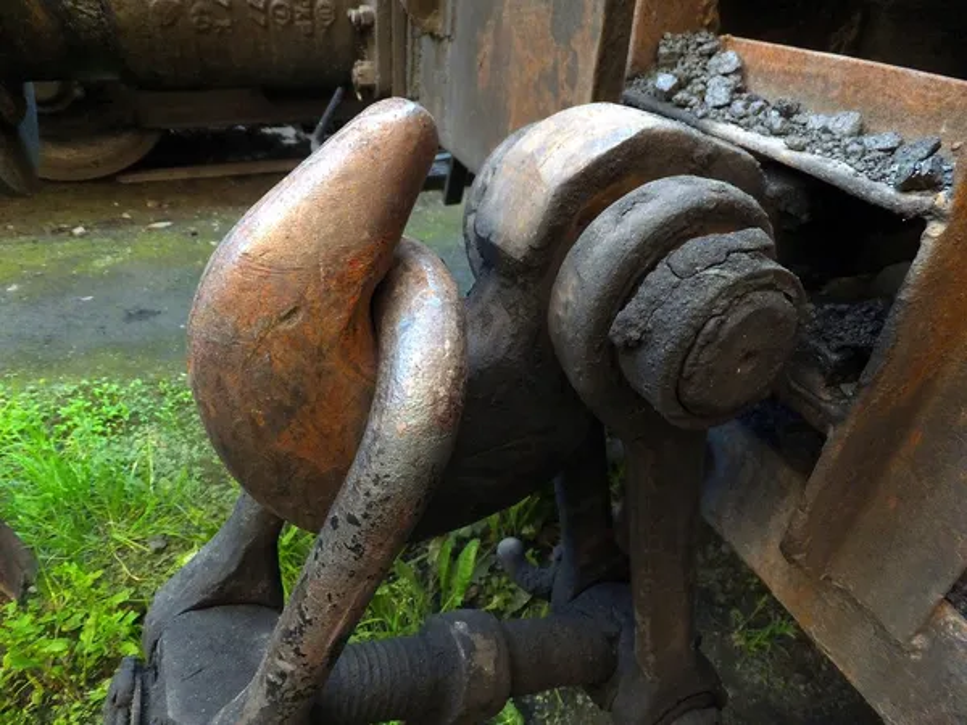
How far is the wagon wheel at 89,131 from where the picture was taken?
15.5 feet

